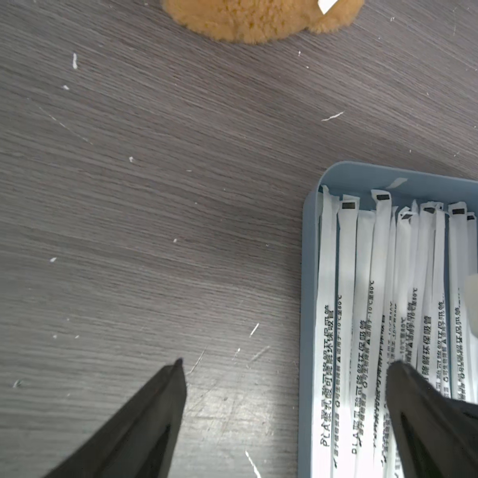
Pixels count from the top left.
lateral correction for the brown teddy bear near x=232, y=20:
left 3.1 cm
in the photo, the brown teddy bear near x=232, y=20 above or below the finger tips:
above
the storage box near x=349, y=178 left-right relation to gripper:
right
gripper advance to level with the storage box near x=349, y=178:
13.5 cm
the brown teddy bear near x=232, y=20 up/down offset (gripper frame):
up 12.6 cm
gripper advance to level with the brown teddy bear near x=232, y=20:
16.1 cm
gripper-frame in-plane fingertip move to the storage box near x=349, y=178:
right 5.4 cm and up 3.1 cm
